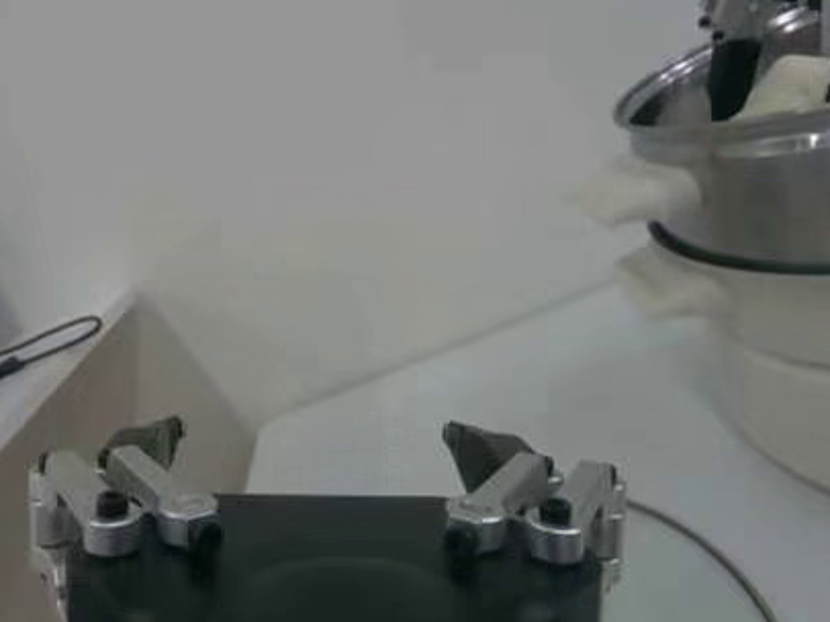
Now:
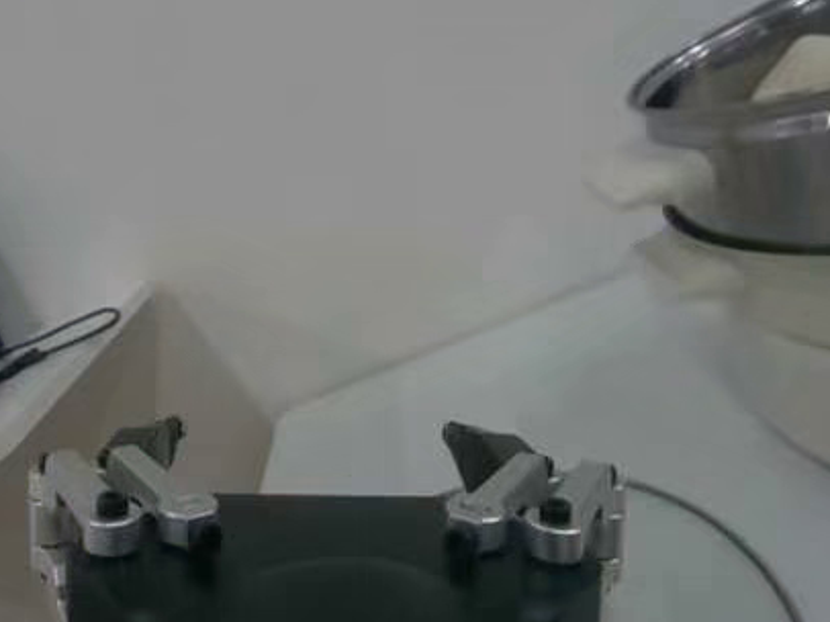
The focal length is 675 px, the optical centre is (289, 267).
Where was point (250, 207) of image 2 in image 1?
[234, 216]
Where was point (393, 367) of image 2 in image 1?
[376, 377]
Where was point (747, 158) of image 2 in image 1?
[730, 176]
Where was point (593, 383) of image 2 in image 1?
[576, 396]
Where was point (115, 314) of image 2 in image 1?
[97, 322]
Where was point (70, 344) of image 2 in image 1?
[51, 353]
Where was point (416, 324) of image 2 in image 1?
[399, 335]
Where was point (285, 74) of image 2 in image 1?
[271, 83]
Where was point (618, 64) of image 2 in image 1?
[601, 79]
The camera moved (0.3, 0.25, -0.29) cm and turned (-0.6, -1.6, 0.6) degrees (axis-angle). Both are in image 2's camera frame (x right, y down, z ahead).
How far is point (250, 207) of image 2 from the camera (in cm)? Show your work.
In image 1: (234, 216)
Lens distortion: small
Corrected for the turn = (234, 216) rotated by (0.6, 1.6, -0.6) degrees = (252, 209)
Disparity in x = 252 - 250 = 2 px, too small to triangulate
Estimated depth ≈ 72.6 cm
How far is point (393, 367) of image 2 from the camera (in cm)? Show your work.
In image 1: (376, 377)
Lens distortion: small
Corrected for the turn = (376, 377) rotated by (0.6, 1.6, -0.6) degrees = (396, 369)
Disparity in x = 396 - 393 = 3 px, too small to triangulate
Estimated depth ≈ 74.2 cm
